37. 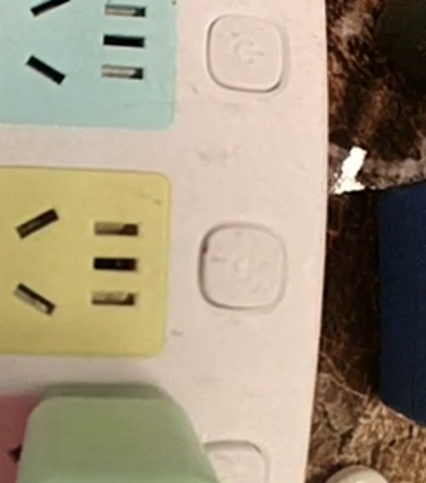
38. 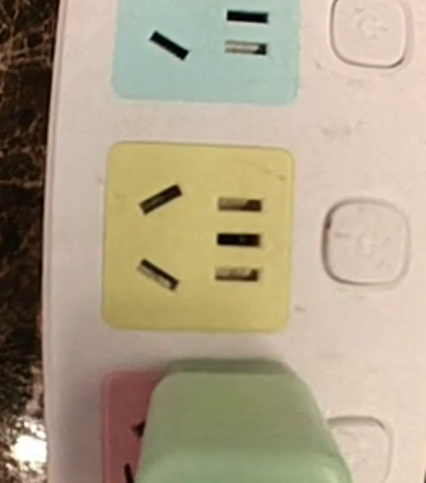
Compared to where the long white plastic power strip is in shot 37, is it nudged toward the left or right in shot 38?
right
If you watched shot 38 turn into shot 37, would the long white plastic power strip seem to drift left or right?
left
